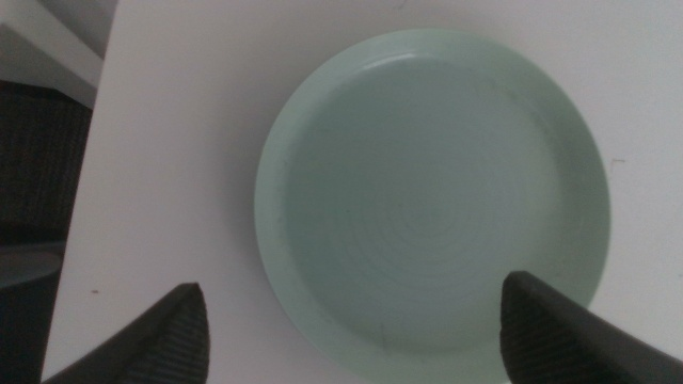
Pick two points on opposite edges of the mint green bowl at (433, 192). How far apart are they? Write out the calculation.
True size: about 19.5 cm
Opposite edges: (254, 206), (609, 206)
Apparent size = 609 - 254 = 355 px
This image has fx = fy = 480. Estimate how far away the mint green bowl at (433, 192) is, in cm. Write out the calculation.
Depth = focal length * true size / apparent size = 480 * 19.5 / 355 = 26.4 cm
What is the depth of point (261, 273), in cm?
26.1
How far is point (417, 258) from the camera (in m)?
0.266
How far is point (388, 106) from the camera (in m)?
0.277
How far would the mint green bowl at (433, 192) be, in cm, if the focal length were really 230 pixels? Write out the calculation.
Depth = focal length * true size / apparent size = 230 * 19.5 / 355 = 12.6 cm
